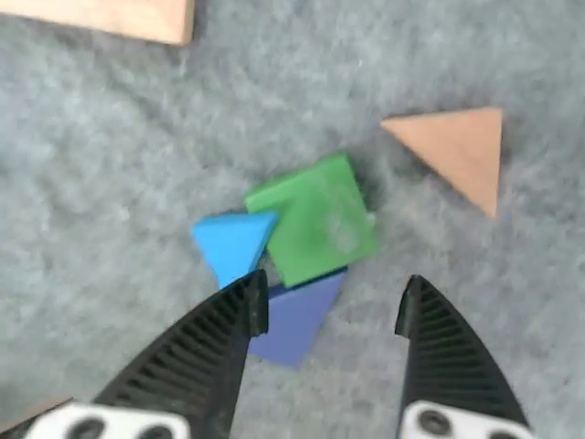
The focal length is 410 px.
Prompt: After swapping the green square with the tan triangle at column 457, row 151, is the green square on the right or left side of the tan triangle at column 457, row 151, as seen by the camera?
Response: right

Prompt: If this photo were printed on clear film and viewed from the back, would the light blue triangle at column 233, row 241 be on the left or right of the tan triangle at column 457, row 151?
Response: right

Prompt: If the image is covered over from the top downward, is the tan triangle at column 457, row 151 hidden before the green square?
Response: yes

